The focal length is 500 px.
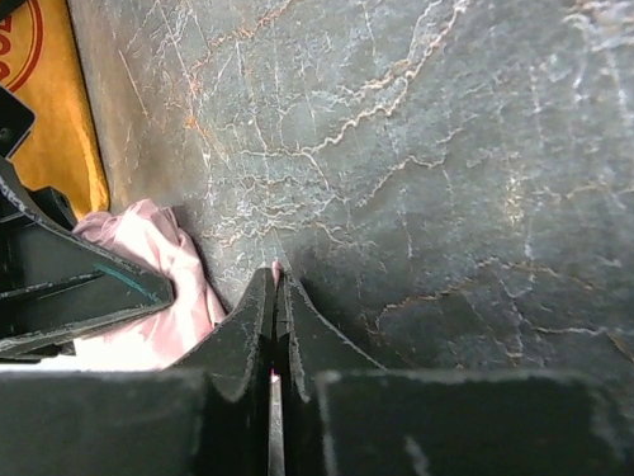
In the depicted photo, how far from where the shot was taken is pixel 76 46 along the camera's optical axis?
18.40 inches

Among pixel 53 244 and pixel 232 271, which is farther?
pixel 53 244

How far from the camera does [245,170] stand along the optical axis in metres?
0.166

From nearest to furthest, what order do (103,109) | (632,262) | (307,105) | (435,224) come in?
(632,262), (435,224), (307,105), (103,109)

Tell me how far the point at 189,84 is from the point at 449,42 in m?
0.140

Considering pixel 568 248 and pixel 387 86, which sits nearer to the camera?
pixel 568 248

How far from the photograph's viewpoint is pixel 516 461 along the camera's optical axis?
32 millimetres

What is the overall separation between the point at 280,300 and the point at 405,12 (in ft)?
0.223

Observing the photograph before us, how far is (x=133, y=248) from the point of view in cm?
23.2

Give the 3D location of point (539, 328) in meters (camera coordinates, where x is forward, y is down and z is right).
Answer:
(0.080, 0.014, 0.034)

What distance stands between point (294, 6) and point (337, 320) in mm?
80

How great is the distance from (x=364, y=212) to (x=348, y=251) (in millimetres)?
14

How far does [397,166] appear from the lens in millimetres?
100

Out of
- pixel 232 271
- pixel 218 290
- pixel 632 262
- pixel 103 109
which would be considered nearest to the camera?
pixel 632 262

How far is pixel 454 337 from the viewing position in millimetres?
97

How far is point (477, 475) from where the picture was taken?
0.031m

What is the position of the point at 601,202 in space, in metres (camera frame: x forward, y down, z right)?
(0.067, -0.005, 0.037)

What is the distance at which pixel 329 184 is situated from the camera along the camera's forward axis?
123 millimetres

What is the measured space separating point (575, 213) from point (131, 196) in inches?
13.81

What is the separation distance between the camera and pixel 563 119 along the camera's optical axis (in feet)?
0.225

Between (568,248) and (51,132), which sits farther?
(51,132)

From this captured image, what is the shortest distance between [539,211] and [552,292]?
0.012m

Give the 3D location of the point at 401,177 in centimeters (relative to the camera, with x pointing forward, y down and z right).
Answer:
(9.9, -1.2, 1.6)
